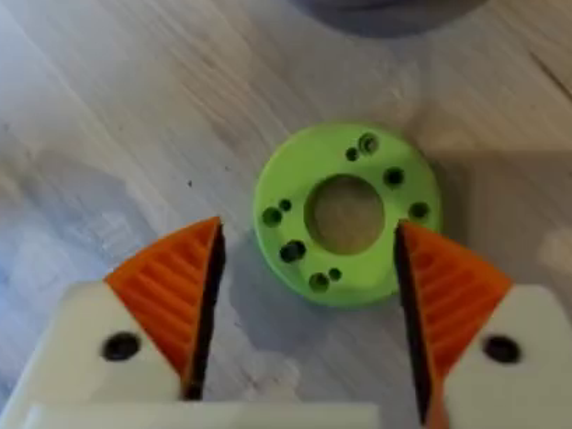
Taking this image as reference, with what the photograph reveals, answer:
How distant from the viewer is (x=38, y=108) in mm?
294

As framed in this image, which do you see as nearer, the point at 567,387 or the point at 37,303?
the point at 567,387

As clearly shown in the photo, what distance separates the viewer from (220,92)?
0.878 feet

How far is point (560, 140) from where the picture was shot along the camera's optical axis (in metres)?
0.231

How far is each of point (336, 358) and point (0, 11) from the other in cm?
27.0

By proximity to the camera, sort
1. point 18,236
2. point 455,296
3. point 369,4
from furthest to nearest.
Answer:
1. point 18,236
2. point 369,4
3. point 455,296

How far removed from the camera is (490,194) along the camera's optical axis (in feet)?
0.786

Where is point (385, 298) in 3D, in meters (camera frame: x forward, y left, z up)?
(0.235, -0.046, -0.039)

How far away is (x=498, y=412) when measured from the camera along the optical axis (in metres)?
0.125

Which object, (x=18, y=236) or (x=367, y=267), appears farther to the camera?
(x=18, y=236)

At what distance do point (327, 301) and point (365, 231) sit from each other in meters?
0.039

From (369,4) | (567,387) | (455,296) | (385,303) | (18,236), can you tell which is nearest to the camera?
(567,387)

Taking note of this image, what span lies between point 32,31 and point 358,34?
0.603ft

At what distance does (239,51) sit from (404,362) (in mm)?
179

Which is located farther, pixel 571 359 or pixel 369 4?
pixel 369 4

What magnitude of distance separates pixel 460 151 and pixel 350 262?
0.245 feet

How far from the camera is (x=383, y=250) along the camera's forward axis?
23.4 centimetres

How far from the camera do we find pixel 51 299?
0.988 feet

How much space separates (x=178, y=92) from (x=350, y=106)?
92 millimetres

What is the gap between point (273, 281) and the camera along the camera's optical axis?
268mm

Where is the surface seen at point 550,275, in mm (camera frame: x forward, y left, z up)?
(236, -124, -29)

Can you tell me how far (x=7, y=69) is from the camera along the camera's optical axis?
0.297 meters

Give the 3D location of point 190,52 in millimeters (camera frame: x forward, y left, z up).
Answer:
(270, 50, 85)
